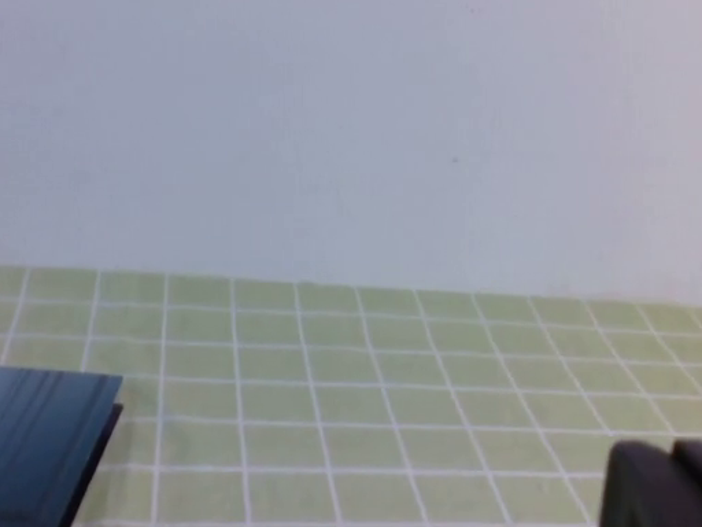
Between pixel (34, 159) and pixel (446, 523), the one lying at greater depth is pixel (34, 159).
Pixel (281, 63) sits 544 mm from the camera.
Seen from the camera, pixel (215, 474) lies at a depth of 445 mm.
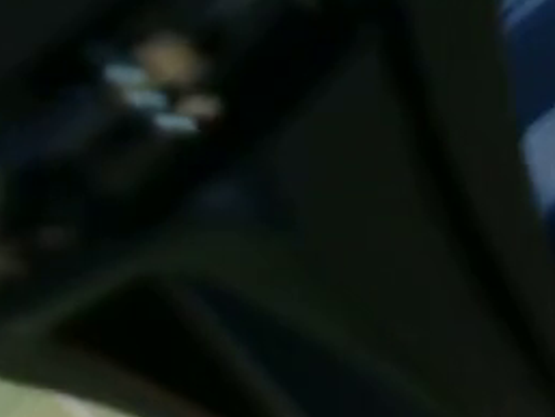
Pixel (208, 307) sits 106 mm from the camera.
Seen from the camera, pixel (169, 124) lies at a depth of 97 mm.
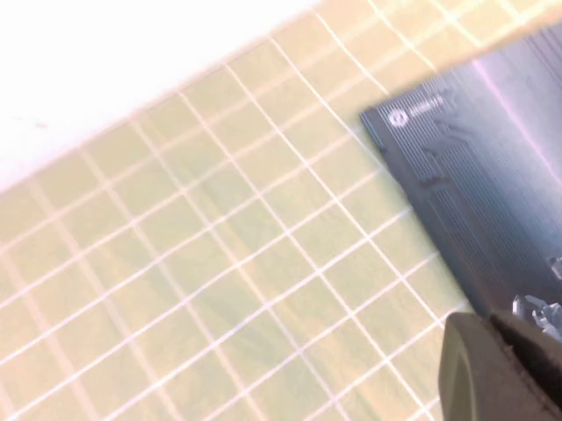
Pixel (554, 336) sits 398 mm from the camera.
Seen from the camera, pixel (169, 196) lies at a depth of 479 mm.
